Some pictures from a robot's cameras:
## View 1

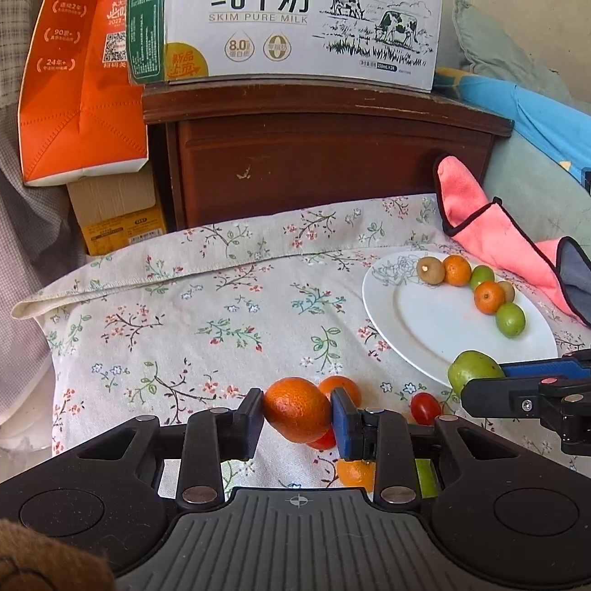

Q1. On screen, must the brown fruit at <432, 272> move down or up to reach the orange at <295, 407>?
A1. down

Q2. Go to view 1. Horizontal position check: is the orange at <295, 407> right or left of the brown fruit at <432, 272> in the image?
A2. left

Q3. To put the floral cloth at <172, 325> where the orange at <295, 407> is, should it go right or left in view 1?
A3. right

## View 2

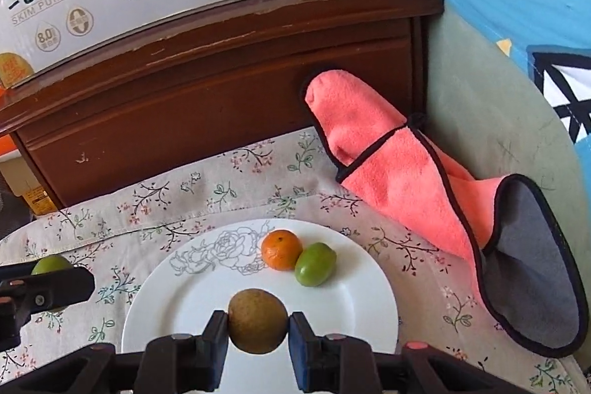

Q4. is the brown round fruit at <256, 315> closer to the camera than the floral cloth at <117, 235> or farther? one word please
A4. closer

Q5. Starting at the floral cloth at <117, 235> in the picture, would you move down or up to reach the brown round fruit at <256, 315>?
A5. down

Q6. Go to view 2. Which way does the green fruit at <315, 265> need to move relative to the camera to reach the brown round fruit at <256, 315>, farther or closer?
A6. closer

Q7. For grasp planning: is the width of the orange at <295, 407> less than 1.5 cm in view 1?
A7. nope

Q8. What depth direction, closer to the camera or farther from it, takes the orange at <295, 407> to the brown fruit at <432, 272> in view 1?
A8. farther

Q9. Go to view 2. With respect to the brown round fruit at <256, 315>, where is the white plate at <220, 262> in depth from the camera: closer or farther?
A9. farther

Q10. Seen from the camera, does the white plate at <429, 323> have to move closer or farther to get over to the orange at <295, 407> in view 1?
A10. closer

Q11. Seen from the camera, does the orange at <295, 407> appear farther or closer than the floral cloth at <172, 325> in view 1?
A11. closer

